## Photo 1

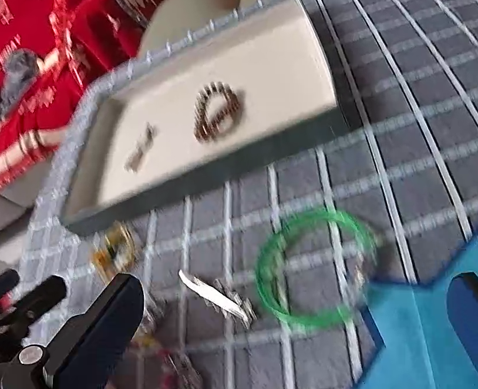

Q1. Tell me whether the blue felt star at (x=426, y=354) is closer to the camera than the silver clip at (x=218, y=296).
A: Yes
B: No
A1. A

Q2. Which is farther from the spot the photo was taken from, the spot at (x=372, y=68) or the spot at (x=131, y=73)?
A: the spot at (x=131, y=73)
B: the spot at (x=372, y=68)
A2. A

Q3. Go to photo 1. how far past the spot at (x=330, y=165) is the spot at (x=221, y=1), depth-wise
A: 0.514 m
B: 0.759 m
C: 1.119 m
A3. A

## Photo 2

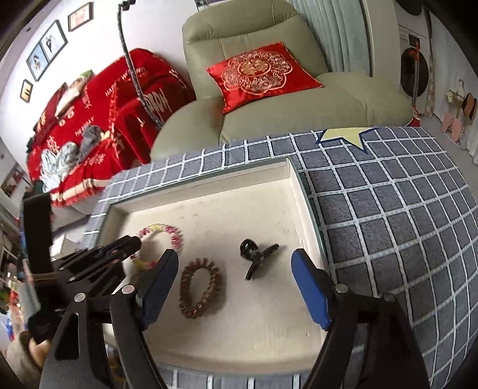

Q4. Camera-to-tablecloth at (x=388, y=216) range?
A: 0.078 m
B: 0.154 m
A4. B

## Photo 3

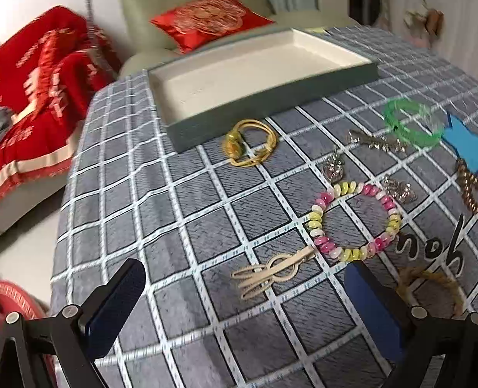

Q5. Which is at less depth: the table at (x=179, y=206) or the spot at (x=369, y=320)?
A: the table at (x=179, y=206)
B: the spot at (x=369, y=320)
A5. B

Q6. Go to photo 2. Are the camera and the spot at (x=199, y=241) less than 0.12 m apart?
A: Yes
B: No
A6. B

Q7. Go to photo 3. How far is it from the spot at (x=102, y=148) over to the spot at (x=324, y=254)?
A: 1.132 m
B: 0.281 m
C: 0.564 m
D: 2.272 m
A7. B

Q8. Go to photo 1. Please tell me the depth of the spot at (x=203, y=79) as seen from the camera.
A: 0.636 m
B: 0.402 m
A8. B

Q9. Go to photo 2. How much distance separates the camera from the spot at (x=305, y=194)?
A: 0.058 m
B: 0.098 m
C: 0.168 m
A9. C

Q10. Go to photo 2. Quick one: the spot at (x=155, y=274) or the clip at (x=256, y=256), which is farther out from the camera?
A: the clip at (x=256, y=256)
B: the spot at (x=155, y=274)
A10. A

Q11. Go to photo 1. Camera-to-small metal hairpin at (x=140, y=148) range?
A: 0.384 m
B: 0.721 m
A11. A

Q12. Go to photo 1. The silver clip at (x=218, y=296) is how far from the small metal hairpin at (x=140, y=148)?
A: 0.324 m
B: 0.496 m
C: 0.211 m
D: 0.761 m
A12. C

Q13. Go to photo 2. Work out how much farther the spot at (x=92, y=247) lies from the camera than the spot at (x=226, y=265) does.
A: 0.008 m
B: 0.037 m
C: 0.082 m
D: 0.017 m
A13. C

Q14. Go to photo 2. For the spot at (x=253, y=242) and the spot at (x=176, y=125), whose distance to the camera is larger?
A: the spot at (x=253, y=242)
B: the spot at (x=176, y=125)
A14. B

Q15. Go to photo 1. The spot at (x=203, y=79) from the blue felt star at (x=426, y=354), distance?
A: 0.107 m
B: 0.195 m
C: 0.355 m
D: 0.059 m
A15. C

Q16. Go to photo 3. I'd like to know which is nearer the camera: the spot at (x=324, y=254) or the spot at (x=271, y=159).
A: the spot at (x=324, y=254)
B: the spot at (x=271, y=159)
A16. A

